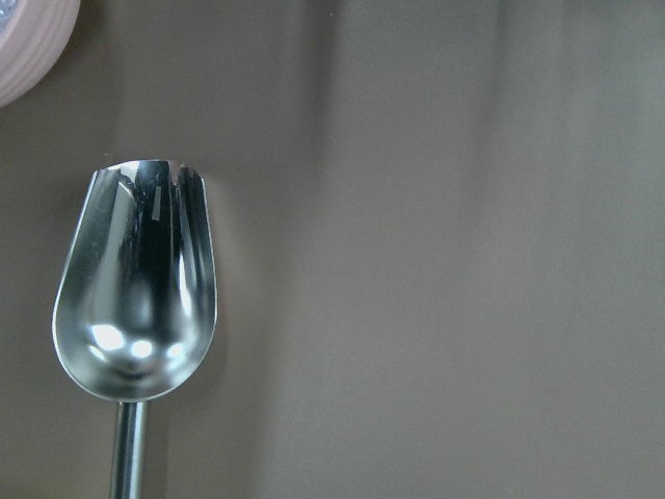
Between point (117, 391) and point (9, 70), the one that comes first in depth is point (9, 70).
Point (170, 220) has a depth from the camera of 29.4 centimetres.
Point (455, 330) sits 31.0 centimetres from the camera.
Measured from the camera, point (109, 296) is 28.3 centimetres away.
The scene depth at point (485, 168) is 30.2 centimetres.
From the lens, point (648, 199) is about 30.1 centimetres away.
